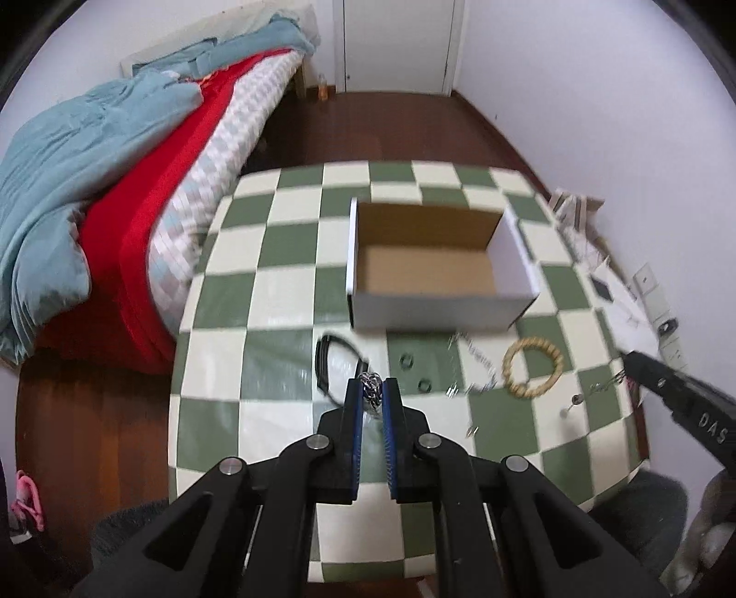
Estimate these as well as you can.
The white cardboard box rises 7 cm from the table.
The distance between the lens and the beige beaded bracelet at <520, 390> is 25 cm.
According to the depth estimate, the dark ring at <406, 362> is 27 cm from the camera.
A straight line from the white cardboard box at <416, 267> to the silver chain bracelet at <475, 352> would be 12 cm long.
